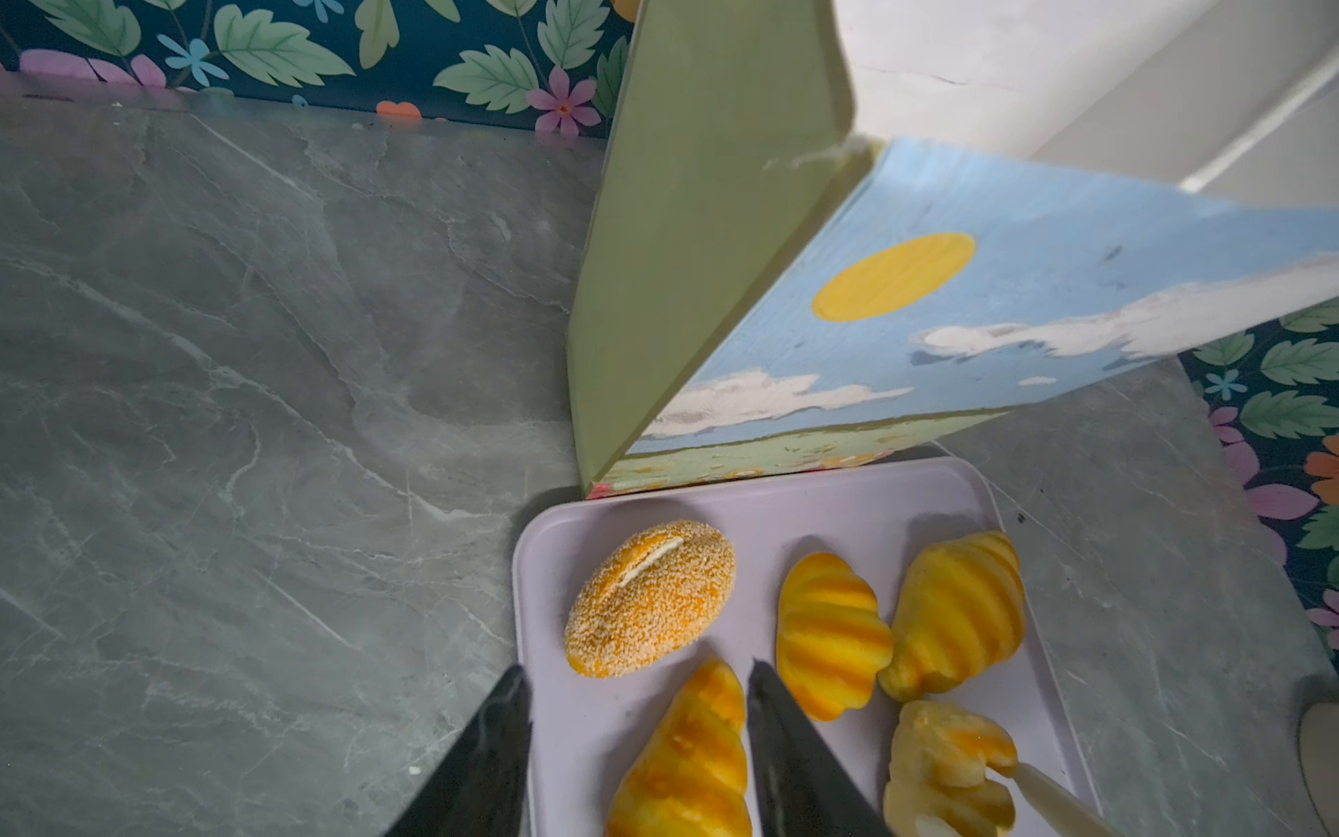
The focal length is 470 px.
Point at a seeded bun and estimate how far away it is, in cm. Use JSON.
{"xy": [647, 596], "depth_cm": 24.8}
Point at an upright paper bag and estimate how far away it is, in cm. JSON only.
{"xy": [943, 317], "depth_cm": 11.5}
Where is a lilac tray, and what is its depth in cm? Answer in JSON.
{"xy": [832, 499], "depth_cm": 35.4}
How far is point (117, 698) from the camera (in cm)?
22.2
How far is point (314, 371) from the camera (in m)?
0.288
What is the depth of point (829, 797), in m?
0.062
